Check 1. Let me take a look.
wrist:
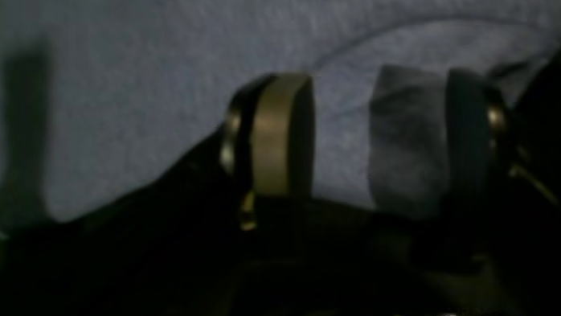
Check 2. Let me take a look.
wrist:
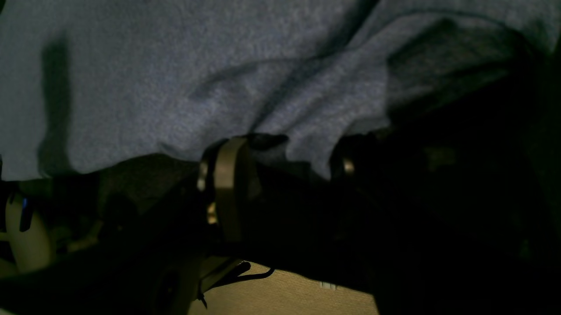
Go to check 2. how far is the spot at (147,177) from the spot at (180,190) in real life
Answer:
13.7 cm.
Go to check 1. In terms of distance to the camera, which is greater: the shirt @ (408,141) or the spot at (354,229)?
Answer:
The spot at (354,229).
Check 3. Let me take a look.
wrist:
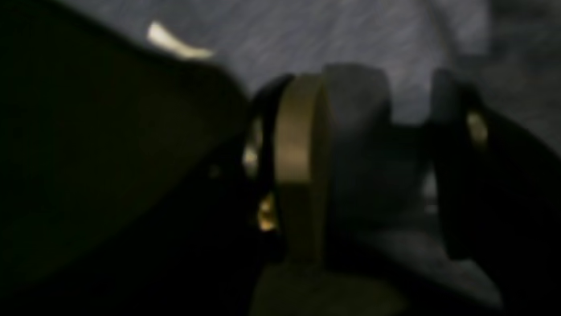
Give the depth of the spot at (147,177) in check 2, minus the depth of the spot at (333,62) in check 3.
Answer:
5.1 cm.
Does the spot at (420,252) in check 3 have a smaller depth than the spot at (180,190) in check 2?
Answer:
No.
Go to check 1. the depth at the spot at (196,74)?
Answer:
24.6 cm.
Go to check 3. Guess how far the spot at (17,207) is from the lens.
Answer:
21.1 cm.
